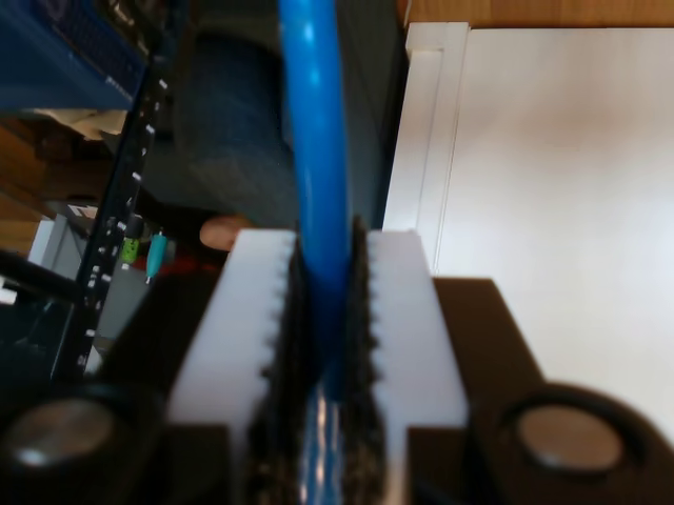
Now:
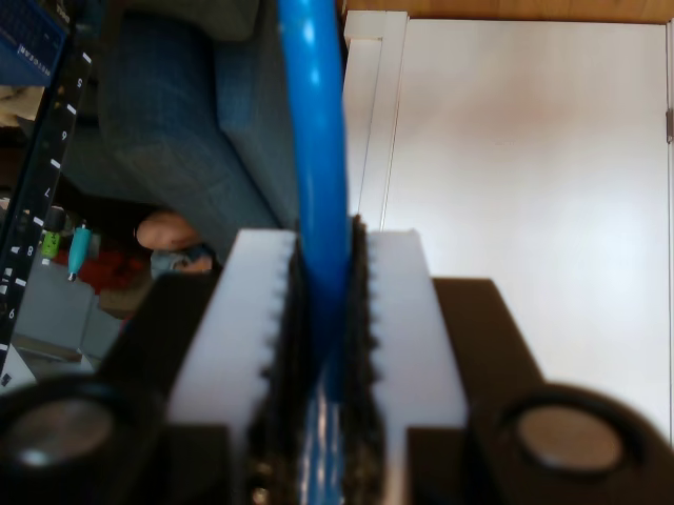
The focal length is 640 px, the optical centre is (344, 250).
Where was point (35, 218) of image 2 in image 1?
[119, 223]
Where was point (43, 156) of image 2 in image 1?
[127, 169]
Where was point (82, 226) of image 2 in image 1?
[159, 233]
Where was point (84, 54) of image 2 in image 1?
[161, 80]
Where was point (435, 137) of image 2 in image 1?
[495, 145]
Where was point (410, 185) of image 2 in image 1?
[469, 193]
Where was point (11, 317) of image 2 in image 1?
[97, 308]
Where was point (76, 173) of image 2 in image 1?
[154, 184]
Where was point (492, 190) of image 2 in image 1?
[553, 198]
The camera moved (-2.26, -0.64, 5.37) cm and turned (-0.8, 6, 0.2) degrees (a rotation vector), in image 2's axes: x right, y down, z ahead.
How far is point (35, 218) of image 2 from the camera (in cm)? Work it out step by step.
In image 1: (119, 223)
Lens distortion: small
With the camera's turn undone = (119, 223) rotated by (0.8, -6, -0.2) degrees = (40, 214)
Parallax in x = 40 - 35 = 5 px, too small to triangulate
Depth ~ 46.1 cm
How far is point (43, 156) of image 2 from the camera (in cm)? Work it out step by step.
In image 1: (127, 169)
Lens distortion: small
With the camera's turn undone = (127, 169) rotated by (0.8, -6, -0.2) degrees = (48, 157)
Parallax in x = 48 - 43 = 5 px, too small to triangulate
Depth ~ 46.3 cm
